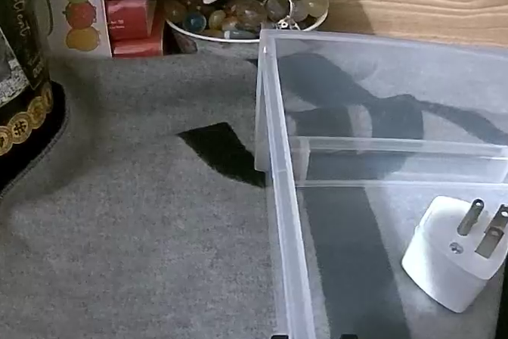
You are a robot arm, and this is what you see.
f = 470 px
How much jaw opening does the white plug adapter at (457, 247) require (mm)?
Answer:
around 37 millimeters
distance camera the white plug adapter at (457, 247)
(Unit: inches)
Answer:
around 7.0 inches
